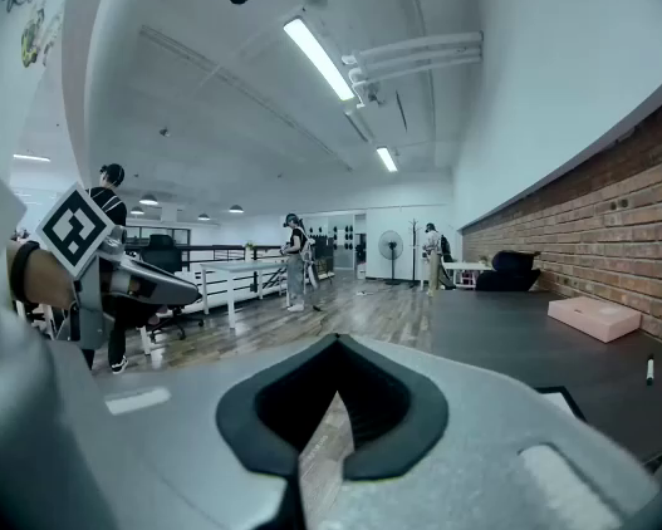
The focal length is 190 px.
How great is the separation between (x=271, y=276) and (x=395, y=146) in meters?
3.515

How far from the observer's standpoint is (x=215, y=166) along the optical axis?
13.194 ft

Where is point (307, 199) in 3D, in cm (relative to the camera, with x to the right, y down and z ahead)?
(-66.0, -178.8, 496.5)

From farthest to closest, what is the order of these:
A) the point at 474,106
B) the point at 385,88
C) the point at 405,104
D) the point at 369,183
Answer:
the point at 369,183 → the point at 405,104 → the point at 385,88 → the point at 474,106

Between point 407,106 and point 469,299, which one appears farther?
point 407,106

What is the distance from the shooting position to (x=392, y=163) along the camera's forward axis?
3.497 metres

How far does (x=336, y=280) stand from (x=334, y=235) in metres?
1.235

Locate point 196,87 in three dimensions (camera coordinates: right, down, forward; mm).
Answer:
(-1872, -2331, 1615)

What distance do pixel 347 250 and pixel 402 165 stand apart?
103.47 inches

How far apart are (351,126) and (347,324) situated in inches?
126.11

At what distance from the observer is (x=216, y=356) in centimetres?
154.6

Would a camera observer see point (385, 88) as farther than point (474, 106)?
Yes

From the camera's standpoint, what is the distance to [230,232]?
4.724 m

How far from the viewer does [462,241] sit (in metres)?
3.691

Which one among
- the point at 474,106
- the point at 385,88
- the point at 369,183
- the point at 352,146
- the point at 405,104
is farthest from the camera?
the point at 369,183

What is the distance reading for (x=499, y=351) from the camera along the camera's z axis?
0.396 m

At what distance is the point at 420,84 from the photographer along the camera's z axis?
165.1 centimetres

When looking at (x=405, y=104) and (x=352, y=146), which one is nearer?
(x=405, y=104)

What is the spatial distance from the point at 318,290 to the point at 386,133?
10.391ft

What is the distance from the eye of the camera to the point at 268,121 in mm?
2628

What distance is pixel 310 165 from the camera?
14.422 feet

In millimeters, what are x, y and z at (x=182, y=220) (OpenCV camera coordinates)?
(-4154, -1144, 4491)

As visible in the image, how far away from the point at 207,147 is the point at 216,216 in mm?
1930
